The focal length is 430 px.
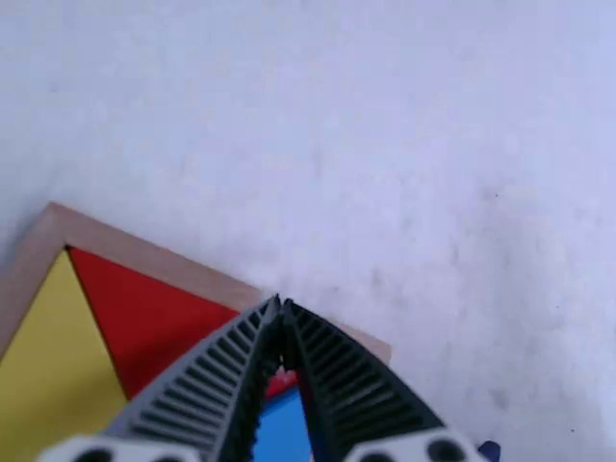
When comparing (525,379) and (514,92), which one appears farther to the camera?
(514,92)

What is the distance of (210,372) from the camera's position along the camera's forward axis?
9.6cm

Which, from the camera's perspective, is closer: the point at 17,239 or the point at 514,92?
the point at 17,239

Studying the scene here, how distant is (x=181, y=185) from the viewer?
14.6 centimetres

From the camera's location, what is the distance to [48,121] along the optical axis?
133 mm

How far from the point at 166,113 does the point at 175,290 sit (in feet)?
0.20

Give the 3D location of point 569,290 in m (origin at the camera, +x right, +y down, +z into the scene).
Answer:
(0.127, 0.028, 0.211)

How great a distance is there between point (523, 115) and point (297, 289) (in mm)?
154

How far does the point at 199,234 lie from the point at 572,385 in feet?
0.59

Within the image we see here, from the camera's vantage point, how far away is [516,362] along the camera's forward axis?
0.621 feet

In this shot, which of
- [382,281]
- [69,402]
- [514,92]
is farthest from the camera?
[514,92]

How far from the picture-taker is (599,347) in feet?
0.70

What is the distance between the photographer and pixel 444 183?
0.19 metres

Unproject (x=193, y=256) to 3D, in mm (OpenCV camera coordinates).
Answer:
(-37, 8, 143)

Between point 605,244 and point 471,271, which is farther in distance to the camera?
point 605,244

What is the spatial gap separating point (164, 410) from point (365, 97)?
145mm

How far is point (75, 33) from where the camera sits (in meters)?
0.14

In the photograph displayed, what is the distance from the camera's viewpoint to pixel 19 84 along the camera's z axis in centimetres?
13.2

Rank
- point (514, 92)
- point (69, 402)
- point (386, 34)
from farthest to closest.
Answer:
point (514, 92), point (386, 34), point (69, 402)

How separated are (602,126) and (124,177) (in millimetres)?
255

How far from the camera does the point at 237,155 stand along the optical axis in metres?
0.16

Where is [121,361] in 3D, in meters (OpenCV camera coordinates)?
(-0.052, 0.036, 0.121)
